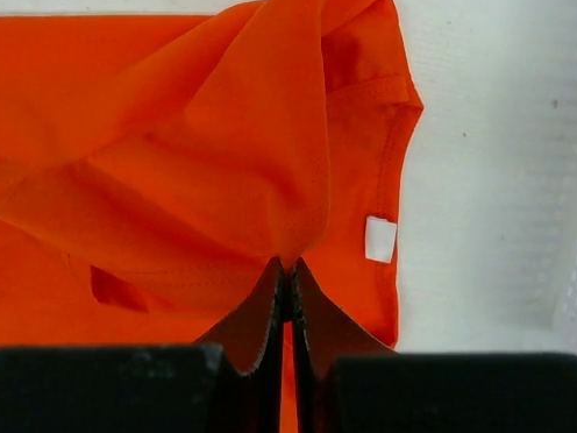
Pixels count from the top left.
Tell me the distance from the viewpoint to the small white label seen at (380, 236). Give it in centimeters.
26.8cm
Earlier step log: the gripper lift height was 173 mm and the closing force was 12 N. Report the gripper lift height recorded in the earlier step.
173 mm
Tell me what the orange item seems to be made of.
It seems to be made of soft woven or knitted fabric.
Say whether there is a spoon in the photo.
No, there isn't.
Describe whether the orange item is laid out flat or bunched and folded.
Bunched and folded
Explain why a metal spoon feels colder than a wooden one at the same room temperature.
Metal conducts heat away from your hand faster than wood does.
